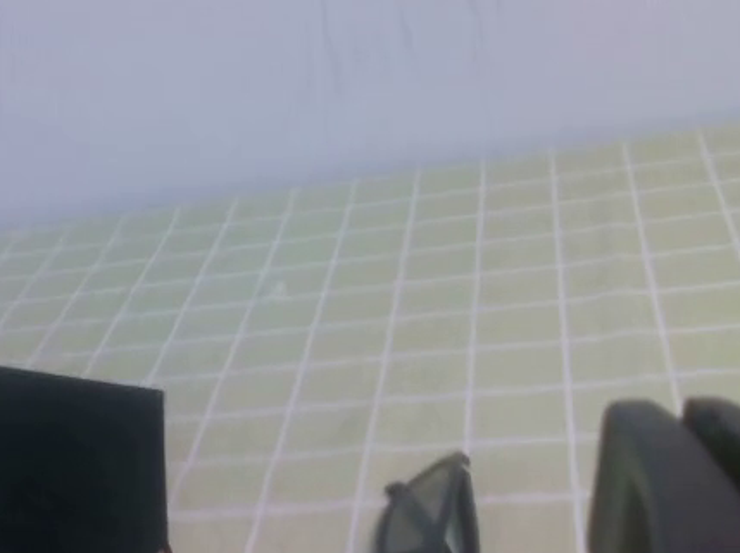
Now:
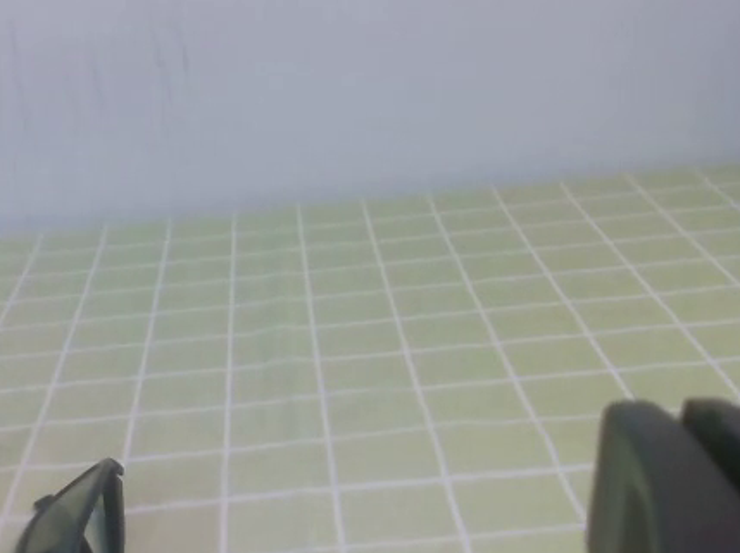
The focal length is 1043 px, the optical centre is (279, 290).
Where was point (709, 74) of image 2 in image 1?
out of view
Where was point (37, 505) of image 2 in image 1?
[388, 491]
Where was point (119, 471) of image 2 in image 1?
[465, 461]
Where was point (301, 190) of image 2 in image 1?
[625, 123]
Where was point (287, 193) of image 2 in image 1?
[609, 128]
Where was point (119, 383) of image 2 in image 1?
[452, 355]
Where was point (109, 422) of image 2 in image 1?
[447, 400]
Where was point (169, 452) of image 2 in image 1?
[512, 436]
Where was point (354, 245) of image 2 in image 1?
[691, 188]
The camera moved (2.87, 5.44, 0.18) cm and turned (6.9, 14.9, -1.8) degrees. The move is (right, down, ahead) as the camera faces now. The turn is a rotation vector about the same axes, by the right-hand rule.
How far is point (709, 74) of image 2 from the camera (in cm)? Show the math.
Same point in image 1: out of view, so can't triangulate
Depth by eye ≈ 74.4 cm
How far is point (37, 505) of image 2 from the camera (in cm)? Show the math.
Same point in image 1: (388, 491)
Lens distortion: small
Corrected for the turn = (388, 491) rotated by (-6.9, -14.9, 1.8) degrees = (105, 627)
Shift in y = 627 - 505 = 122 px
Pixels from centre = 627 - 290 = 337 px
Depth = (focal length · move down - pixels from centre · move ahead) / shift = (1043 · 5.44 - 337 · 0.18) / 122 = (5673.92 - 60.66) / 122 = 5613.26 / 122 = 46.0 cm
